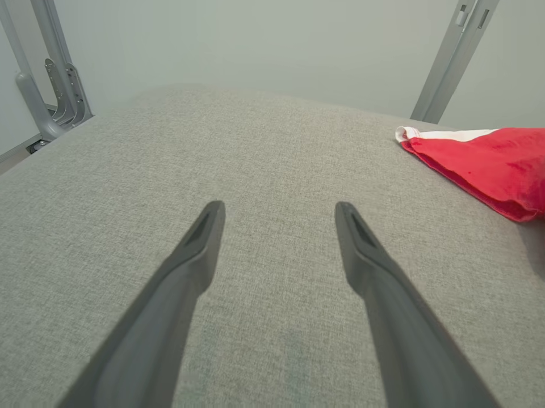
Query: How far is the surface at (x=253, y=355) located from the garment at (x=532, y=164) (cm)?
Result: Somewhere around 32.2 centimeters.
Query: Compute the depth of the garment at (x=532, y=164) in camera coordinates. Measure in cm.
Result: Somewhere near 27.1 centimeters.
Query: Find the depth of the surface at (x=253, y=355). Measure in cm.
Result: 15.3 centimeters or so.
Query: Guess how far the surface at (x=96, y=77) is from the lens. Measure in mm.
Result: Approximately 803 millimeters.
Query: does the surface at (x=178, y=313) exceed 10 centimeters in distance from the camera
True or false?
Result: False.
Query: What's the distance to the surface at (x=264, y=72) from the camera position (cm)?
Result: 69.3 centimeters, roughly.
